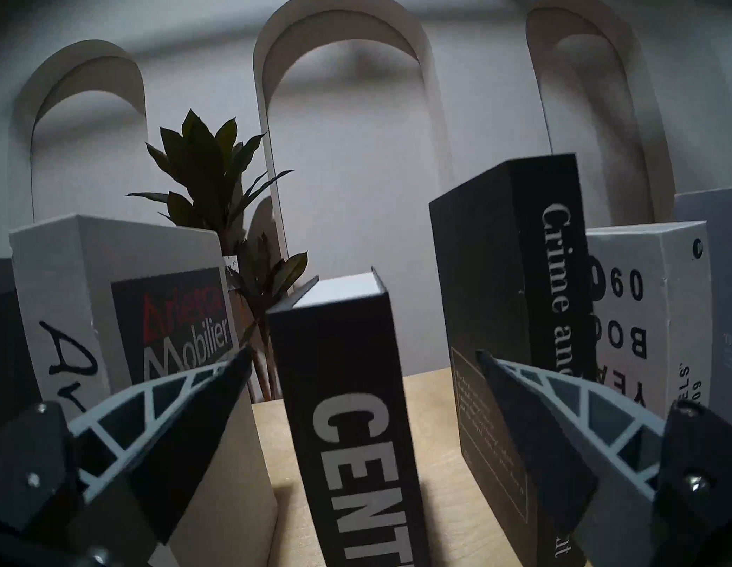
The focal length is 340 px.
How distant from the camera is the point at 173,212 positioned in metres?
1.105

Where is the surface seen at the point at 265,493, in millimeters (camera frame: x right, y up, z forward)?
(-89, -186, 289)

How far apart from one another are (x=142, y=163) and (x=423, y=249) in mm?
1418

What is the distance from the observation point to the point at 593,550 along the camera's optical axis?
6.5 centimetres

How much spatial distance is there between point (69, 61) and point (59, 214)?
78.5cm

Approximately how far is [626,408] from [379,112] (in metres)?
1.750

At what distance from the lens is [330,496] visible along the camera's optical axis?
0.133 metres

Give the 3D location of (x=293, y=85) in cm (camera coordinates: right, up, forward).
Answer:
(-35.2, 94.9, 155.0)

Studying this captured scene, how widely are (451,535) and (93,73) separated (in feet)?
7.447

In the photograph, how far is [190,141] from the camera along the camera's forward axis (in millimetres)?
1042

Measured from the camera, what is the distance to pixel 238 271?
4.166 ft

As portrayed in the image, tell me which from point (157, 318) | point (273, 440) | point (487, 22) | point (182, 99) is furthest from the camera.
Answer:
point (487, 22)

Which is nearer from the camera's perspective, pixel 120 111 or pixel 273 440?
pixel 273 440

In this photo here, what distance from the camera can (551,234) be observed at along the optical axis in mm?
165

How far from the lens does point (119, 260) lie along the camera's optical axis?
0.147m

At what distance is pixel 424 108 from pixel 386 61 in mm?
304

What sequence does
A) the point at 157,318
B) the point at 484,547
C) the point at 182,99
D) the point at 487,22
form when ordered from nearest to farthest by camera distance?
the point at 157,318 < the point at 484,547 < the point at 182,99 < the point at 487,22

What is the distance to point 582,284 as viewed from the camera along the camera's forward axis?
0.554ft

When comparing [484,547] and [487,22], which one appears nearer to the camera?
[484,547]

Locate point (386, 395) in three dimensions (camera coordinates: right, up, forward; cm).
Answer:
(0.7, -4.3, 12.9)

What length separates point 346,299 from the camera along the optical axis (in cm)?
12.5

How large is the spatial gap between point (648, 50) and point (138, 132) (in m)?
2.756

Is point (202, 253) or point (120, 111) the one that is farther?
point (120, 111)
